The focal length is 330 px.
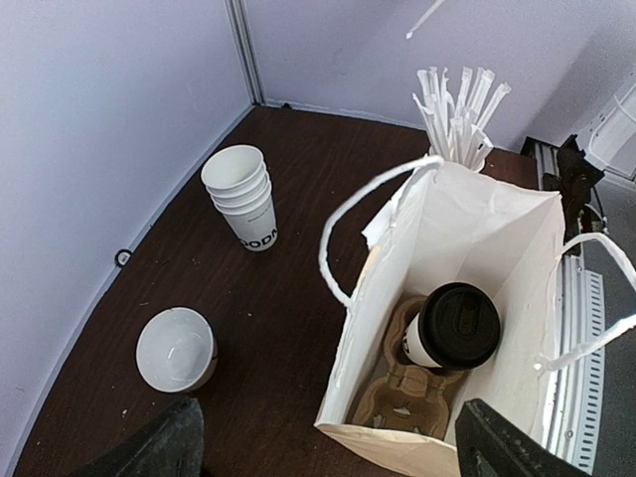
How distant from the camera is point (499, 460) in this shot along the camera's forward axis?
0.214 feet

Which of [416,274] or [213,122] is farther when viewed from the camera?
[213,122]

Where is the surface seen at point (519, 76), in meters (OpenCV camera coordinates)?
(0.398, -0.357, 0.552)

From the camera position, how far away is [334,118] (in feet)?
2.439

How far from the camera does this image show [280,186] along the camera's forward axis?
24.67 inches

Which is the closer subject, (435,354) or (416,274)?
(435,354)

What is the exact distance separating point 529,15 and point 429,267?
0.540 meters

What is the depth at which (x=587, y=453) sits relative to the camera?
0.298 metres

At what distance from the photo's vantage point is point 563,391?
0.356m

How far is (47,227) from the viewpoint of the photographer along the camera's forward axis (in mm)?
412

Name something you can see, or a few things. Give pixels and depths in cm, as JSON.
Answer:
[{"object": "takeout coffee", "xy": [452, 328], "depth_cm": 29.7}, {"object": "white bowl", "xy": [177, 348], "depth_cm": 43.1}, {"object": "cardboard carrier", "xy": [407, 397], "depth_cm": 36.1}]

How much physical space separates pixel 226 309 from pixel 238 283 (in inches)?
1.85

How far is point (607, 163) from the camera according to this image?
38.0 centimetres

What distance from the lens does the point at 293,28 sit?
661 millimetres

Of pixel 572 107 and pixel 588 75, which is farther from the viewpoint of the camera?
pixel 572 107

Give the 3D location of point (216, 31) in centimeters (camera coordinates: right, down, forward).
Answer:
(-25.6, -50.2, 63.4)

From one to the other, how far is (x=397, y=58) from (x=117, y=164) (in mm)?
609

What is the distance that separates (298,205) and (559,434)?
55.6 cm
